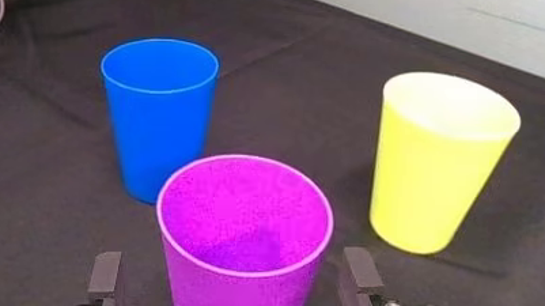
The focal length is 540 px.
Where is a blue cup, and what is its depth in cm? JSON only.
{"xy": [159, 113], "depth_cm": 27.0}
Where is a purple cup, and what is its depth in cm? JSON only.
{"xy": [243, 259], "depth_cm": 24.6}
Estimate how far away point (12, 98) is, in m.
0.413
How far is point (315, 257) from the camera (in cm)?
17.5
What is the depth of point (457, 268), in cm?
27.9
